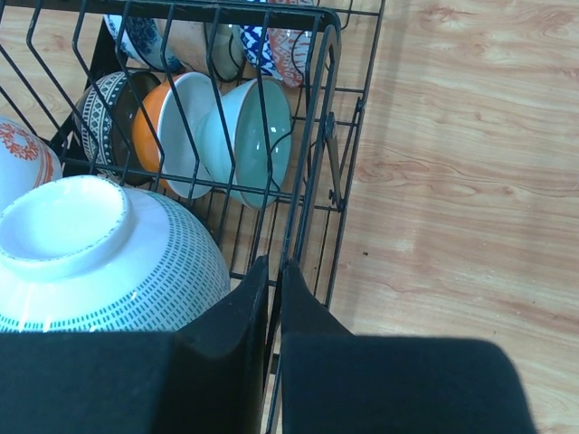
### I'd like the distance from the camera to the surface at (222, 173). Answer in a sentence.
In this image, the depth of the surface at (222, 173) is roughly 13.2 inches.

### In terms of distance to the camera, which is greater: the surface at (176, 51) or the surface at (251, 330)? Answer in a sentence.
Of the surface at (176, 51) and the surface at (251, 330), the more distant from the viewpoint is the surface at (176, 51).

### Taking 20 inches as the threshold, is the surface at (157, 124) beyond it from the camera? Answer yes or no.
no

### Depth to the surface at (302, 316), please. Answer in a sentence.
The depth at the surface at (302, 316) is 3.5 inches.

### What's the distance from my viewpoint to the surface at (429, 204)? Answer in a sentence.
The distance between the lens and the surface at (429, 204) is 15.7 inches.

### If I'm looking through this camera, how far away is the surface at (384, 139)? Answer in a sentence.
From where the picture was taken, the surface at (384, 139) is about 16.3 inches away.

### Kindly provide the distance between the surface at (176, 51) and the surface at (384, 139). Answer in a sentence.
Taking depth into account, the surface at (176, 51) and the surface at (384, 139) are 8.8 inches apart.

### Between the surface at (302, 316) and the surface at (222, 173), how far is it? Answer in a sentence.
A straight line from the surface at (222, 173) to the surface at (302, 316) would be 10.2 inches long.

